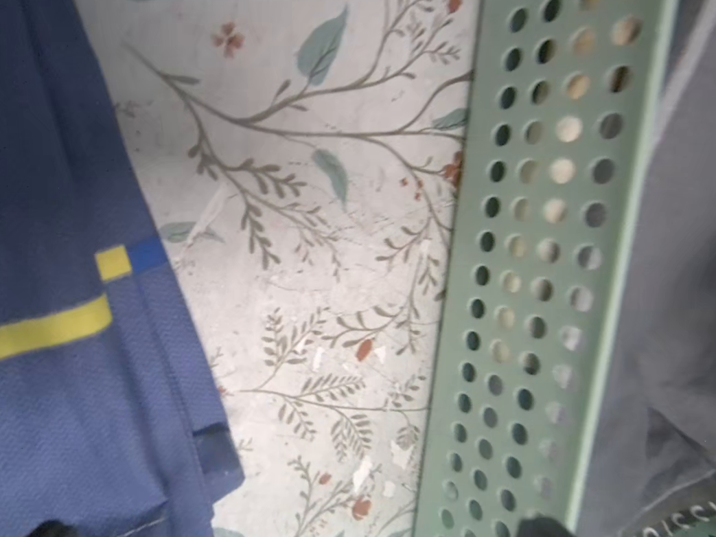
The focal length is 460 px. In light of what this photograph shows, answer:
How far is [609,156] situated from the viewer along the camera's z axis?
176 millimetres

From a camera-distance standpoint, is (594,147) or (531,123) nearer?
(594,147)

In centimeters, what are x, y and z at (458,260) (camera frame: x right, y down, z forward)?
(4.6, -0.3, 23.2)

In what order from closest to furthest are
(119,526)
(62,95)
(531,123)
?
(62,95) → (119,526) → (531,123)

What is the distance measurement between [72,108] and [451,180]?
0.166m

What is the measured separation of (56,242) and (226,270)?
0.060m

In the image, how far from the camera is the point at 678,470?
0.284m

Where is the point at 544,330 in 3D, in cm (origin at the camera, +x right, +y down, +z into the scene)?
(7.3, 2.4, 20.1)

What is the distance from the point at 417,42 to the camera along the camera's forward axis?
20.6cm

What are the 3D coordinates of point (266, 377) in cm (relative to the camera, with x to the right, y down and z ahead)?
(-3.9, 4.2, 18.6)

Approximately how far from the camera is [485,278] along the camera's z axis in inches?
8.93

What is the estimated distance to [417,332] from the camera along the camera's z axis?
0.771ft

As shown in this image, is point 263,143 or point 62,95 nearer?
point 62,95

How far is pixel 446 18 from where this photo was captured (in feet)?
0.703

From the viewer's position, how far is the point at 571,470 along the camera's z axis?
0.607 feet

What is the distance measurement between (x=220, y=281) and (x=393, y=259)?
3.29 inches

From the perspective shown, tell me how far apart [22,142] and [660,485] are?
0.333 meters

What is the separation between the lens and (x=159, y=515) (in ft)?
0.504

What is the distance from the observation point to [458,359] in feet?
0.755

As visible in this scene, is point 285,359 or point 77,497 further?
point 285,359

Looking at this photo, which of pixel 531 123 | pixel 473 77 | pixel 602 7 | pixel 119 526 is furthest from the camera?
pixel 473 77

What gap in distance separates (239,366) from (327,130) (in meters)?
0.095

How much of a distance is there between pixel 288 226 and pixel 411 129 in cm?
7.3
